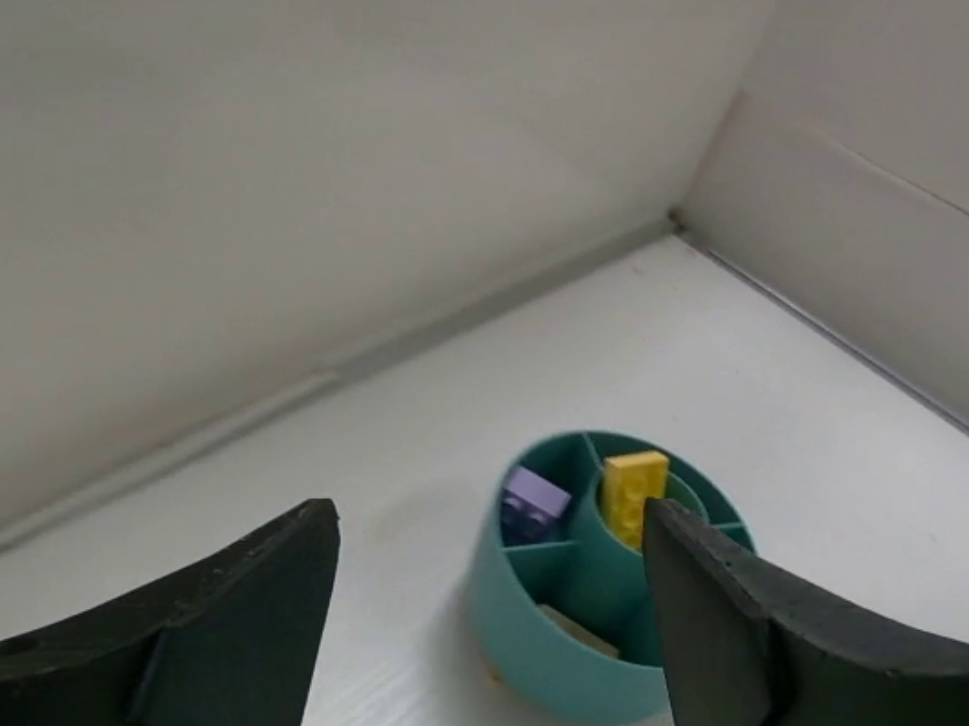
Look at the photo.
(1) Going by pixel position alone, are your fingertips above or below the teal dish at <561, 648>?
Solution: above
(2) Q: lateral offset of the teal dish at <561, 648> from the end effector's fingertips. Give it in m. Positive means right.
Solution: 0.028
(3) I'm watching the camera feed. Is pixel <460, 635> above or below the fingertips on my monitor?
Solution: below
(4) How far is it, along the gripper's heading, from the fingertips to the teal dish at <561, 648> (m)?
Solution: 0.049
